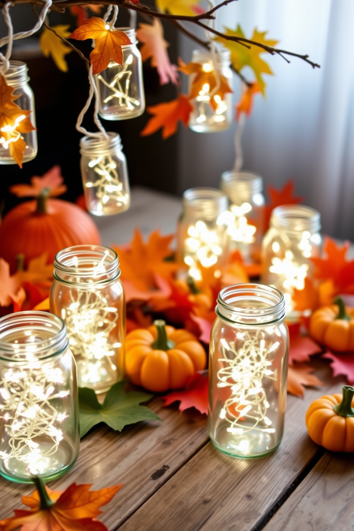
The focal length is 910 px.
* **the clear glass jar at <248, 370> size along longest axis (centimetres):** 17.3
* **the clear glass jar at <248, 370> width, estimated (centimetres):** 7.7
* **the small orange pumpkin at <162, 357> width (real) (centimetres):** 8.8
